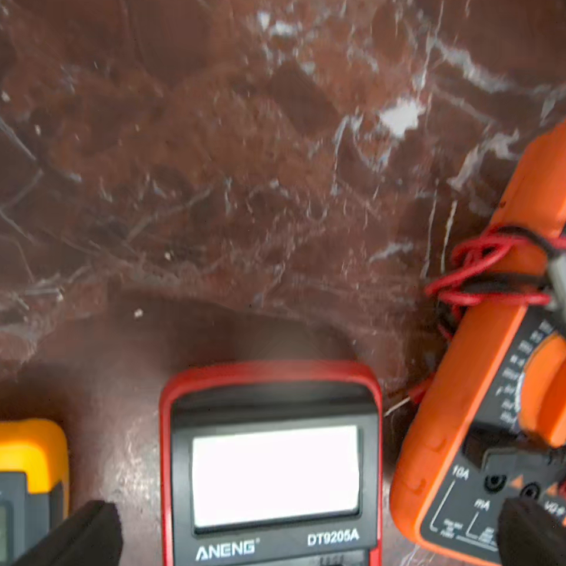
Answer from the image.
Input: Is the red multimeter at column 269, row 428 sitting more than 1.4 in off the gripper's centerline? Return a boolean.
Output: False
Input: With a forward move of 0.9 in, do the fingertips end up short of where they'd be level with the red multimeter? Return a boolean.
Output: True
